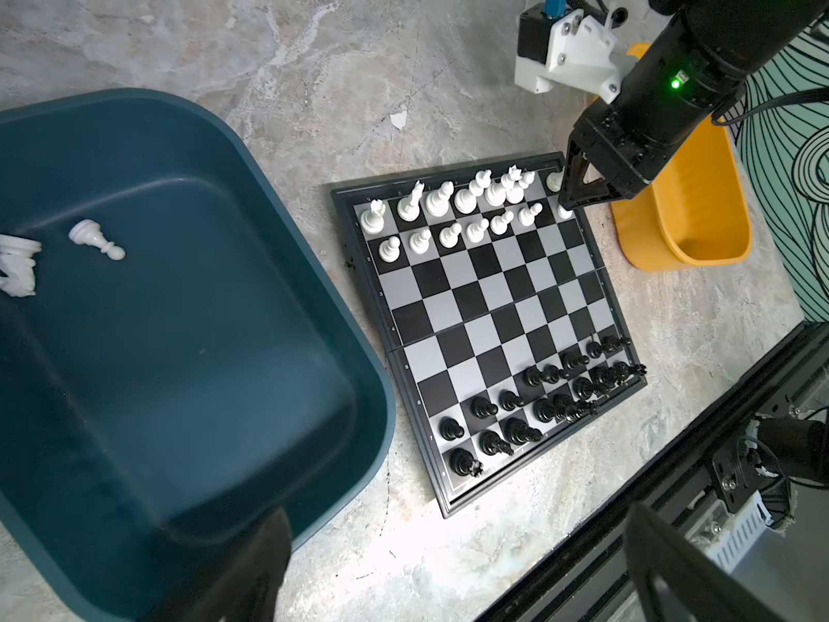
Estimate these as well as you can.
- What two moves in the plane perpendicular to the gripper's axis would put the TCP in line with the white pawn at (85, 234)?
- Left: 22.8 centimetres and up: 3.5 centimetres.
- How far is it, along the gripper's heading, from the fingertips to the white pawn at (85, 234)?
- 15.8 centimetres.
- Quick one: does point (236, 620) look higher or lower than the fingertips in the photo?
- Lower.
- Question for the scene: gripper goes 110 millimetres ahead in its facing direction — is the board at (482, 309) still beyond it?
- Yes.
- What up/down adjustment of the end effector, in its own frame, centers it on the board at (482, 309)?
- Down: 4.1 centimetres.
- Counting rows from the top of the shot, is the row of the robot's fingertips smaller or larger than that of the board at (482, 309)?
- Larger.
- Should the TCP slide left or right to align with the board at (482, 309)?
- Right.
